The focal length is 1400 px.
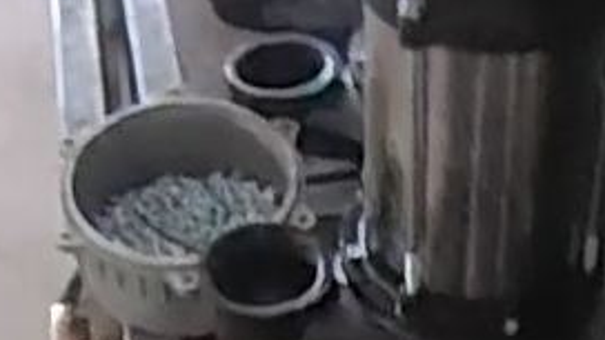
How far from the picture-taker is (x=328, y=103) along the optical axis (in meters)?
0.932

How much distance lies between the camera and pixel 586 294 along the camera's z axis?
746mm

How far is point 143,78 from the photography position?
3.729ft

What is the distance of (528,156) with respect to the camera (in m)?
0.696

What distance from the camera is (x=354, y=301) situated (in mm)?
797

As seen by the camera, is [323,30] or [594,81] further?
[323,30]

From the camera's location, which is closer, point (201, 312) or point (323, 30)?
point (201, 312)

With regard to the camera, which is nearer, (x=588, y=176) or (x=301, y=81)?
(x=588, y=176)

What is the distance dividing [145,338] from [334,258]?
15.7 centimetres

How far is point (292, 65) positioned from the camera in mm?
980

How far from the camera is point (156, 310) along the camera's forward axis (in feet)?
2.850

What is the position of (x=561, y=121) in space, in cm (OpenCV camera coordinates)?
(12.2, -2.4, 68.2)

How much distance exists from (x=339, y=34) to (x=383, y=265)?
0.277m

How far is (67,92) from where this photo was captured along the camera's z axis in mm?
1115

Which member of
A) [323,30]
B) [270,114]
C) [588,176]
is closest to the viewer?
[588,176]

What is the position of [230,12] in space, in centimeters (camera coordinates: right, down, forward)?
(-5.6, -12.3, 108.9)

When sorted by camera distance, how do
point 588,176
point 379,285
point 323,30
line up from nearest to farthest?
point 588,176, point 379,285, point 323,30

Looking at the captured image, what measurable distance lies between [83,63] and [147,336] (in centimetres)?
33.8

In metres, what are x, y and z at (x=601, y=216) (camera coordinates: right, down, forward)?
(0.147, 0.023, 0.714)

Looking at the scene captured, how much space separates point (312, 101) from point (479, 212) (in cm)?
24.1

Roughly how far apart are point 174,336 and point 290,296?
14.2 cm

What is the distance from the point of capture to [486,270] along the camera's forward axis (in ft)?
2.430

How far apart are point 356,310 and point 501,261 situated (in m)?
0.093
